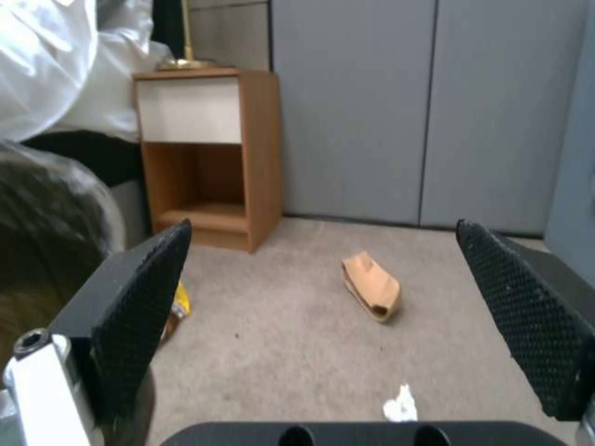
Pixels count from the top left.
The distance between the lens and the point at [273, 209] is 120.6 centimetres.
In camera coordinates, the point at [161, 179] has a depth of 111.1 centimetres.
Comparing how far the point at [109, 60] and the point at [359, 325] are from the camera, the farther is the point at [109, 60].
As far as I can tell, the point at [300, 32] is 111.0 centimetres from the camera.
The range from the camera to the point at [209, 95] is 92.5 centimetres.
